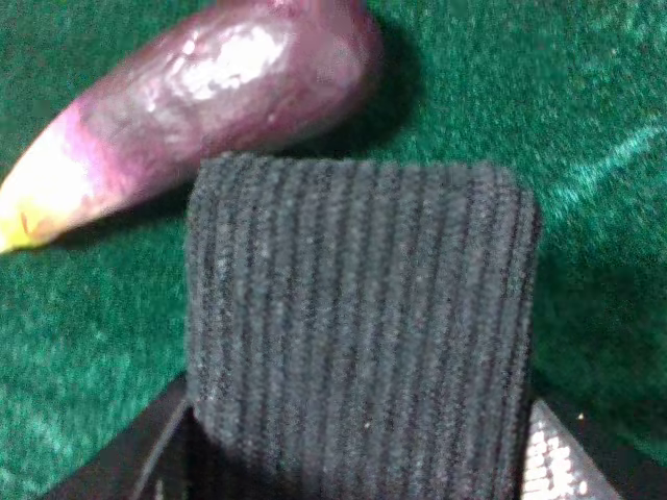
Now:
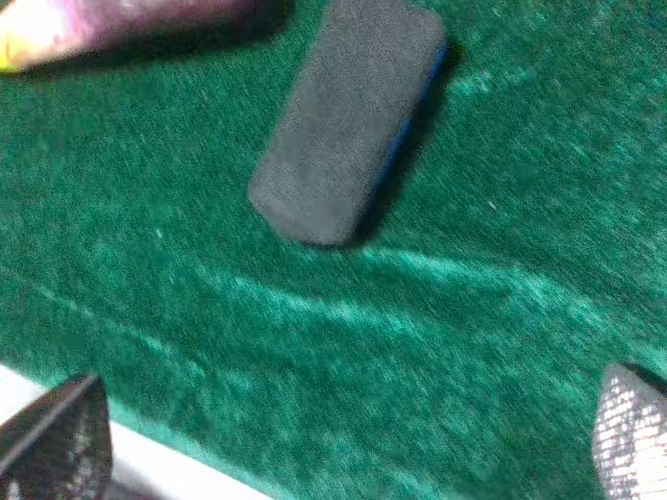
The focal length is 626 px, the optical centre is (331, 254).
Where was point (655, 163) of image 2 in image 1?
out of view
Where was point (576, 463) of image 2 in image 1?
out of view
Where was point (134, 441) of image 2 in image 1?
out of view
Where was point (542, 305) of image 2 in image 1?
out of view
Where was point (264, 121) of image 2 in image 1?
hidden
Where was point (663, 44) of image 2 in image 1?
out of view
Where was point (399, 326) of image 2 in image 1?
out of view
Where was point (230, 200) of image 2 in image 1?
hidden
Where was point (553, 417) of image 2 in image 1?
out of view
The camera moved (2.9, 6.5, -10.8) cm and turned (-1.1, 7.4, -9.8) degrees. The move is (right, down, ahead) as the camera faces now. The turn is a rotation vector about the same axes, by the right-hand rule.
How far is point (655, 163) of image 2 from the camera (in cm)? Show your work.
In image 1: out of view, so can't triangulate
Depth ≈ 28.4 cm
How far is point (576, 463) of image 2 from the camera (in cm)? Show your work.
In image 1: out of view, so can't triangulate
Depth ≈ 31.7 cm
